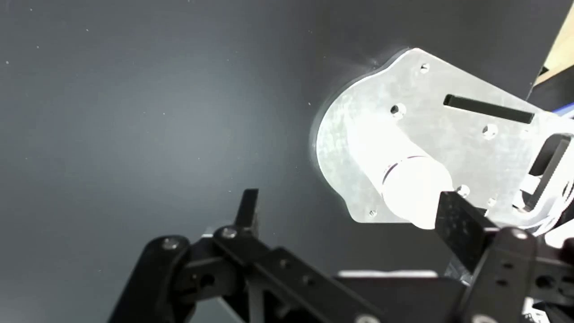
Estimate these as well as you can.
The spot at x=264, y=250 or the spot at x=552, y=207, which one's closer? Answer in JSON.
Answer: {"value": "spot at x=264, y=250"}
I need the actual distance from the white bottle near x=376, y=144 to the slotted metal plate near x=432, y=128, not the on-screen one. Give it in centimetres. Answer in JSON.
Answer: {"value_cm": 5.8}
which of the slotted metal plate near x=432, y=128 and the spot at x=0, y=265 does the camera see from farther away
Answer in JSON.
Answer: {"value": "spot at x=0, y=265"}
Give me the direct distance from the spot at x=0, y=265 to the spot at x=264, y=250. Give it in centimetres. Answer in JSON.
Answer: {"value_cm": 45.4}
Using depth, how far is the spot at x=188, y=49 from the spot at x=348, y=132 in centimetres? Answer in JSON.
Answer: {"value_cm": 17.4}
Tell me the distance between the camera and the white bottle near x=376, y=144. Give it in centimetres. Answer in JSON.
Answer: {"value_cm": 33.2}
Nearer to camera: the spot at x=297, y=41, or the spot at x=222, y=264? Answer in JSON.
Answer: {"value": "spot at x=222, y=264"}
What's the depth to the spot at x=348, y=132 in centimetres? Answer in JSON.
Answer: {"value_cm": 32.9}
